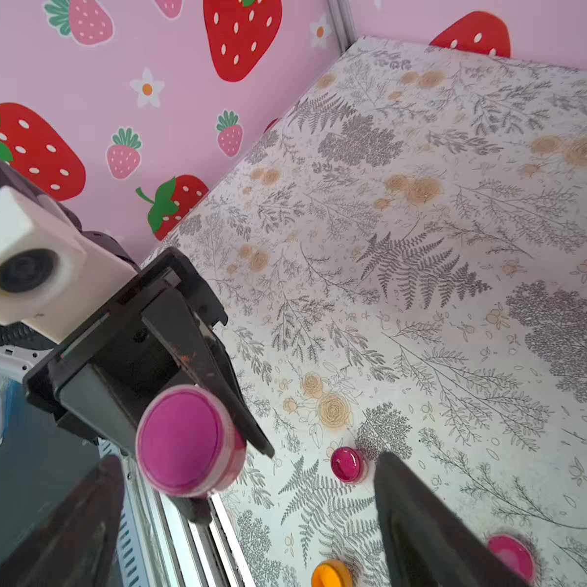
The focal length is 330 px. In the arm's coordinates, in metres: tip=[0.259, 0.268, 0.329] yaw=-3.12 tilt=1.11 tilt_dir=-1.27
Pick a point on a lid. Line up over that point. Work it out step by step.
Lid: at (183, 439)
Going straight down, the gripper lands at: (398, 506)
Error right in the picture ≈ -0.025 m
Error up in the picture ≈ 0.011 m
Picture right, in the arm's axes = (cos(yaw), sin(yaw)) = (cos(-3.12), sin(-3.12)) = (-1.000, -0.022)
Picture up, in the arm's axes = (-sin(yaw), cos(yaw)) = (0.022, -1.000)
Move = error right · picture right + error up · picture up = -0.025 · (-1.000, -0.022) + 0.011 · (0.022, -1.000) = (0.025, -0.010) m
Goal = tip + move = (0.259, 0.268) + (0.025, -0.010) = (0.284, 0.258) m
Distance to move = √(0.025² + (-0.010)²) = 0.027 m
Lined up already (within 0.02 m)? 0.027 ≥ 0.02, so no
